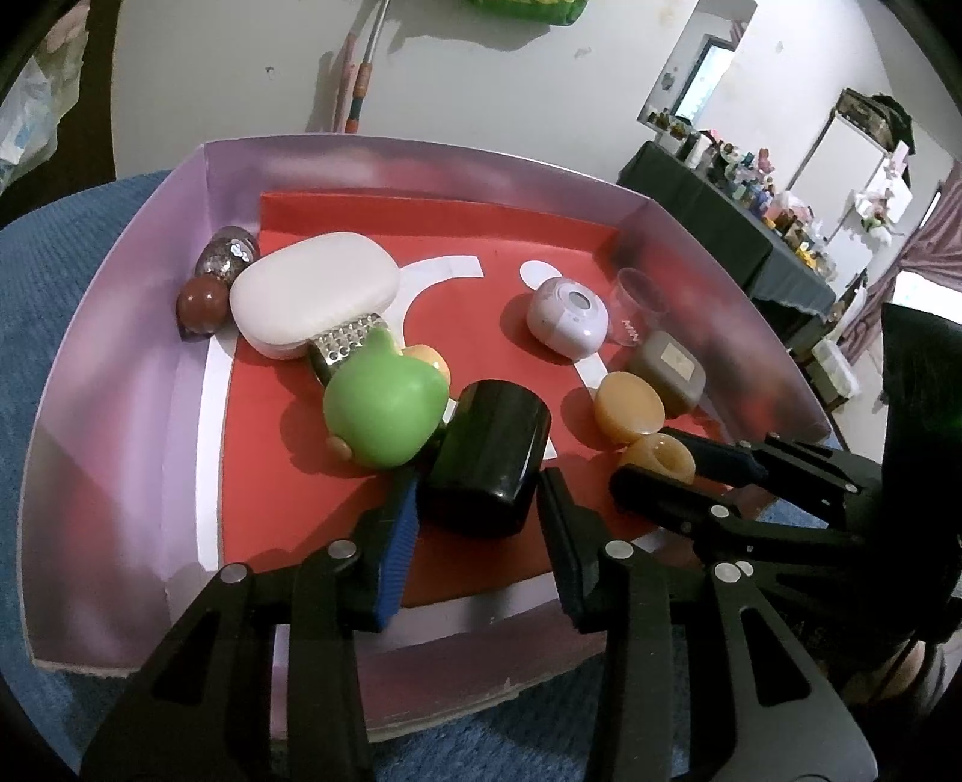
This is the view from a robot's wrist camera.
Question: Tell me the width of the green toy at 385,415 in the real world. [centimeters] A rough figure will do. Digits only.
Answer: 4

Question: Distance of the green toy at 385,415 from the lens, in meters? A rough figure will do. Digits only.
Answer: 0.11

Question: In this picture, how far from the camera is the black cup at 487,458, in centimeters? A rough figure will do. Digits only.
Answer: 11

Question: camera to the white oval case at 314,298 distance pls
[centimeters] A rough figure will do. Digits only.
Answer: 14

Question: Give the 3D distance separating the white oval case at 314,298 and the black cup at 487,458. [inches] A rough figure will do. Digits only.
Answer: 4

